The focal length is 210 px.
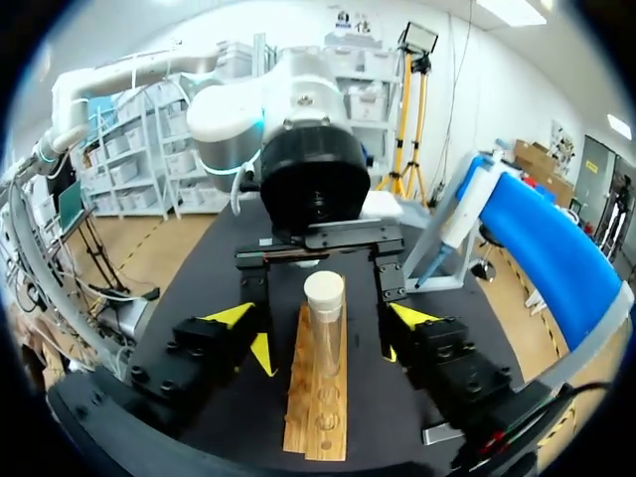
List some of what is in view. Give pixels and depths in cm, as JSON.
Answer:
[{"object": "stopper", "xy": [325, 288], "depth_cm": 11.3}, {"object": "test tube", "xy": [325, 343], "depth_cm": 13.7}, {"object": "pipette", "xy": [433, 263], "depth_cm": 25.4}]

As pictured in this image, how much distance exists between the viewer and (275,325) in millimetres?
315

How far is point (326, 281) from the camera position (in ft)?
0.385

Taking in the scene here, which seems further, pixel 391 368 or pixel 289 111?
pixel 391 368

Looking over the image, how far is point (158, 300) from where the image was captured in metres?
1.153

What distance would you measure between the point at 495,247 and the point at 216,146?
2558 millimetres

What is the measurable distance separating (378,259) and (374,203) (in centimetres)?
40.6

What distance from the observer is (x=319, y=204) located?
12.5cm

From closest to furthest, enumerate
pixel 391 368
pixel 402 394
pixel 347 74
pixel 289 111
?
pixel 289 111
pixel 402 394
pixel 391 368
pixel 347 74

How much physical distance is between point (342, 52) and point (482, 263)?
212.0 cm

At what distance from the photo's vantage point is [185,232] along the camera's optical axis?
187.5cm

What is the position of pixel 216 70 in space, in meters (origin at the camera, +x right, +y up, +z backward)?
(-0.928, 1.414, -1.242)

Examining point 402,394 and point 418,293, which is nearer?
point 402,394

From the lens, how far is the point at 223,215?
2.027 ft

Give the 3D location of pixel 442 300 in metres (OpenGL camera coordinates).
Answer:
(0.235, -0.134, -0.346)

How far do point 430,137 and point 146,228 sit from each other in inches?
141.40

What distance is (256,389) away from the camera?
0.220 m

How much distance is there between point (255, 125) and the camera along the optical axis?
227 millimetres
